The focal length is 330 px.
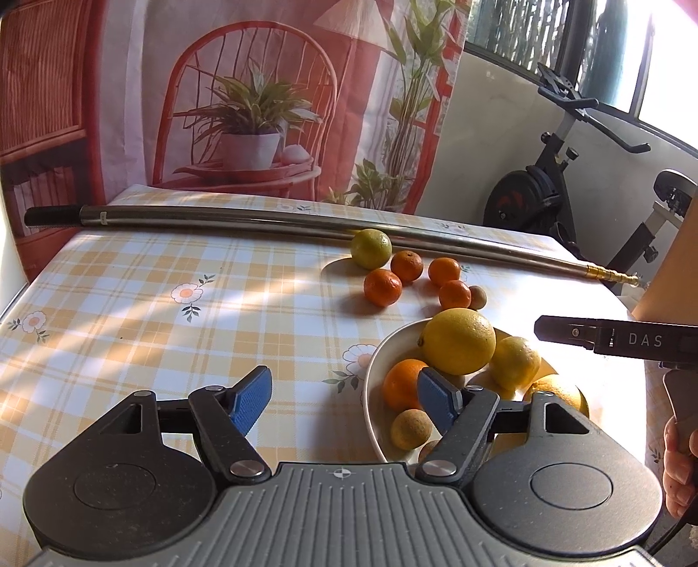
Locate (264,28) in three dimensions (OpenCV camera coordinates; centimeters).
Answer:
(-15.3, -52.0, 46.4)

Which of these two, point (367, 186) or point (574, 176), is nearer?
point (367, 186)

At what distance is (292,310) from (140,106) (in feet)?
1.588

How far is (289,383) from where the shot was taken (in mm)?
232

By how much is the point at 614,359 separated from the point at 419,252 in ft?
1.060

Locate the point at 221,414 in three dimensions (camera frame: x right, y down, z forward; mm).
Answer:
(-34, 34, 84)

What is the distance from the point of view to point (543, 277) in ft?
1.524

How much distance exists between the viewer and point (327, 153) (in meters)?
0.785

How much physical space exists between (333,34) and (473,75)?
3.188 feet

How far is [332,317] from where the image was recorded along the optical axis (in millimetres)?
299

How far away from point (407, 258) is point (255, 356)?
20.0 cm

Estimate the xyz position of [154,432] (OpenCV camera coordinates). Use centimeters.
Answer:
(-4.8, 3.5, 6.8)

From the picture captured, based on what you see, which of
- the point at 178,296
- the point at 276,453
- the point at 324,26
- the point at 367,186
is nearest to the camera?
the point at 276,453

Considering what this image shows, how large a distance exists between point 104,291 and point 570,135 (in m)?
1.667

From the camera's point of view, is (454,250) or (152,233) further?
(454,250)

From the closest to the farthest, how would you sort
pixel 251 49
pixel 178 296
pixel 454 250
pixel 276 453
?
pixel 276 453, pixel 178 296, pixel 454 250, pixel 251 49

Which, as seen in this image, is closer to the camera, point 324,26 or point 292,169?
point 324,26

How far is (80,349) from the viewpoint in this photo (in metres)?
0.202

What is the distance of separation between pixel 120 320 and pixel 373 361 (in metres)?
0.220

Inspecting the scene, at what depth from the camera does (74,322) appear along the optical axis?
0.221m

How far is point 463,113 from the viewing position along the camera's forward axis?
4.193ft

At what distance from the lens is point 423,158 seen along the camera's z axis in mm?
1027

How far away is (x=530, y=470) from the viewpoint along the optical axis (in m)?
0.054
